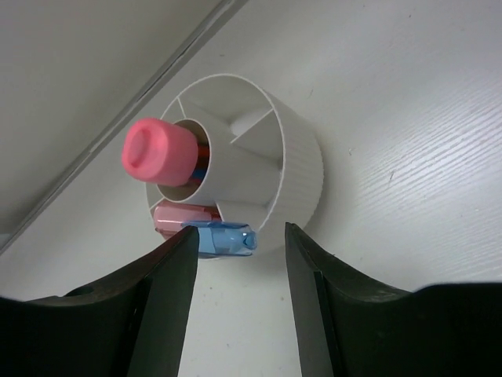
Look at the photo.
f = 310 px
> Edge to edge, how wide is the pink-capped glue stick @ (161, 152)? Answer in a sentence.
The physical width of the pink-capped glue stick @ (161, 152) comes out to 4.9 centimeters.
> how far between the blue pen @ (220, 239) and the pink-capped glue stick @ (161, 152)
Answer in a sentence.
The blue pen @ (220, 239) and the pink-capped glue stick @ (161, 152) are 6.8 centimeters apart.
> For this image, determine the depth of the pink-capped glue stick @ (161, 152). Answer in a sentence.
From the viewpoint of this photo, the pink-capped glue stick @ (161, 152) is 19.3 centimeters away.
